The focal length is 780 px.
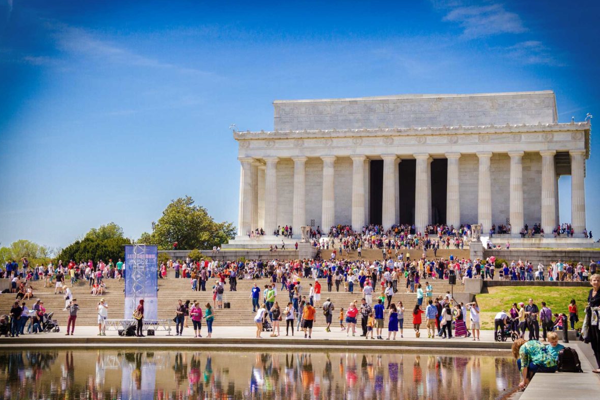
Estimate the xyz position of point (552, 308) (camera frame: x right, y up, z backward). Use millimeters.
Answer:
(12444, -5358, -38434)

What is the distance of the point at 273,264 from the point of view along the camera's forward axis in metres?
51.9

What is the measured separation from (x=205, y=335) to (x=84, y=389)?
13.5 meters

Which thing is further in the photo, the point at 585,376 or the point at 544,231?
the point at 544,231

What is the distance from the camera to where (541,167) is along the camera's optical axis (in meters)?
70.0

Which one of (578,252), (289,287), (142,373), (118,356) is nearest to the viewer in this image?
(142,373)

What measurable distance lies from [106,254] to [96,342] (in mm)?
43366

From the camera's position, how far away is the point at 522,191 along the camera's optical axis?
6921 centimetres

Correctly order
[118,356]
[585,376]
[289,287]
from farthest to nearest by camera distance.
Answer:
[289,287]
[118,356]
[585,376]

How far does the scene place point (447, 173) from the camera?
7229 centimetres

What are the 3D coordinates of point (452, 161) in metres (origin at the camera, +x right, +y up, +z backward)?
(13.42, 3.41, -68.79)

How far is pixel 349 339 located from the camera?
2910cm

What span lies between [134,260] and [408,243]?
3180cm

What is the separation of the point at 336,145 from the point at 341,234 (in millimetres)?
8698

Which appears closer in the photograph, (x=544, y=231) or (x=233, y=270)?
(x=233, y=270)

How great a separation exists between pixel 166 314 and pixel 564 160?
47785 millimetres

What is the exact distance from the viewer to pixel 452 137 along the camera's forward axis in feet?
225

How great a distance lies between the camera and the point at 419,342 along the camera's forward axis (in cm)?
2831

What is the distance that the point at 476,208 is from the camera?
71.0 m

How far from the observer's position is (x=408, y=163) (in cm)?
7980

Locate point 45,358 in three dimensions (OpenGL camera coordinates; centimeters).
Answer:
(-789, -492, -2416)

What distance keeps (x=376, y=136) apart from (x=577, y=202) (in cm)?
1810

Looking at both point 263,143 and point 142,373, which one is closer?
point 142,373
